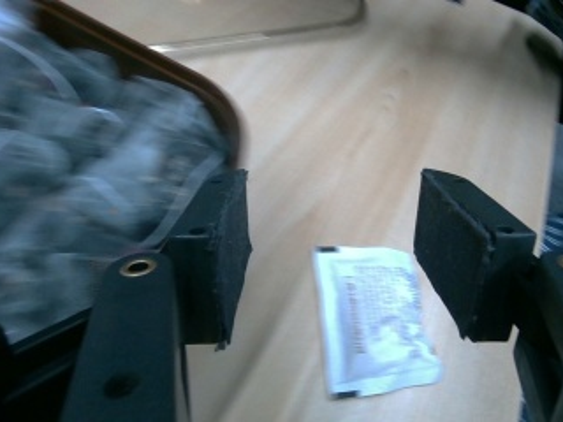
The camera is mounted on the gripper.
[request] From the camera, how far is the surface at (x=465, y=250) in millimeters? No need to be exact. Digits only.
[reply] 82
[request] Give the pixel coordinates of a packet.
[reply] (x=375, y=324)
